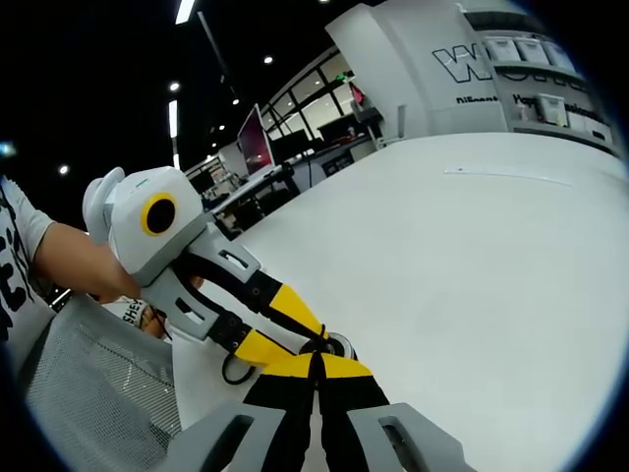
Along the optical axis, point (161, 375) is offset behind point (237, 328) by 9.0cm.
The estimated distance from point (314, 123) to point (361, 92) is 195.4cm.
Point (167, 366) and point (237, 328) sit about 24.6cm from each other.
